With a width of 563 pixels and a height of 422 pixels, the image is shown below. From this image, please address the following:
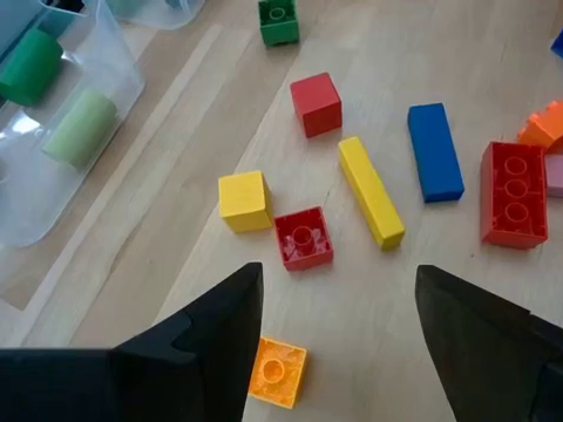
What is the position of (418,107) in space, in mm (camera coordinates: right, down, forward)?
(99, -75, 272)

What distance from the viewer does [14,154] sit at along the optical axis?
331 millimetres

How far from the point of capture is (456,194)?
9.63 inches

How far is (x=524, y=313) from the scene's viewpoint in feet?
0.233

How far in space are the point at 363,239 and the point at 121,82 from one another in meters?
0.239

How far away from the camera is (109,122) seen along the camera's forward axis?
314 millimetres

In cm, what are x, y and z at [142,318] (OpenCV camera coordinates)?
(-9.3, 7.2, 25.7)

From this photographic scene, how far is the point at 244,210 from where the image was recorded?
9.56 inches

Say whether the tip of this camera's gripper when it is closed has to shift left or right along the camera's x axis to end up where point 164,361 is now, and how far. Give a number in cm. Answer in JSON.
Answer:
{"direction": "left", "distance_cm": 3.1}

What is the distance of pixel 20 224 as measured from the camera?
27.6 cm

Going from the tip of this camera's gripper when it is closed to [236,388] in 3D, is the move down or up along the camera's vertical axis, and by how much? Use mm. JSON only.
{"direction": "down", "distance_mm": 17}

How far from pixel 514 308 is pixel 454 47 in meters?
0.293

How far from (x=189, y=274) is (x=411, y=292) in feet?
0.486

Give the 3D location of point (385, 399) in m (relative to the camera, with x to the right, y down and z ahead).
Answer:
(0.060, 0.109, 0.215)

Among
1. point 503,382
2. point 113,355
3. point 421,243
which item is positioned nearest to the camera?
point 113,355

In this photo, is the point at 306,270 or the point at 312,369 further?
the point at 306,270

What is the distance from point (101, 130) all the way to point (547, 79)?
13.73 inches

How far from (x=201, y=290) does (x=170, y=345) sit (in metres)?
0.203

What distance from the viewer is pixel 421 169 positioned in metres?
0.253

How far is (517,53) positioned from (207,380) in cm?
34.0

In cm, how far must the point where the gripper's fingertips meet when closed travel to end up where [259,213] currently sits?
14.0

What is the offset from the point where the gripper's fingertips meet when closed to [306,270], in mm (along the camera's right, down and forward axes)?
(3, 19, 144)

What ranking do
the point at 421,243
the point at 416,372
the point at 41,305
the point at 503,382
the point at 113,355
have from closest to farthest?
the point at 113,355 < the point at 503,382 < the point at 416,372 < the point at 421,243 < the point at 41,305

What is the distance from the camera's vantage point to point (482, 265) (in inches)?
9.24

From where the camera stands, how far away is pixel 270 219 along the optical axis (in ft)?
0.841

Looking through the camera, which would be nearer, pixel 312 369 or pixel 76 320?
pixel 312 369

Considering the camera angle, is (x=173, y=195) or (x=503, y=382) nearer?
(x=503, y=382)
